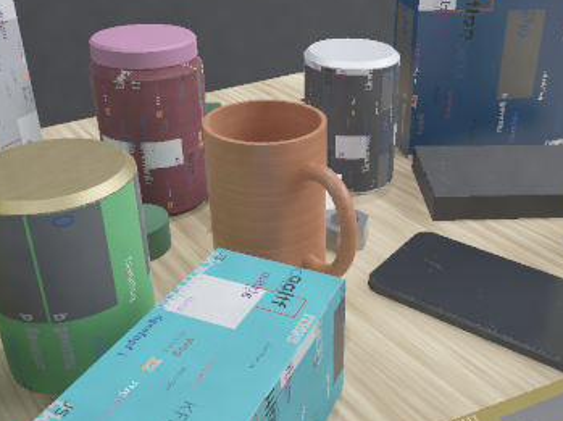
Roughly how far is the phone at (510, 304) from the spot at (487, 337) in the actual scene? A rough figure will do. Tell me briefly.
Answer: 0.03 m
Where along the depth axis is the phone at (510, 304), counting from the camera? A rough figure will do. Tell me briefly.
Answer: Roughly 0.37 m from the viewpoint.
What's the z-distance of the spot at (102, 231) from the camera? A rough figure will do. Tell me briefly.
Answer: 0.30 m, roughly.
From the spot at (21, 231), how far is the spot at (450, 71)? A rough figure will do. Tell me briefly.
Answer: About 0.37 m.
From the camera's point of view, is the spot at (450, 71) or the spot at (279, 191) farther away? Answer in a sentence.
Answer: It's the spot at (450, 71).
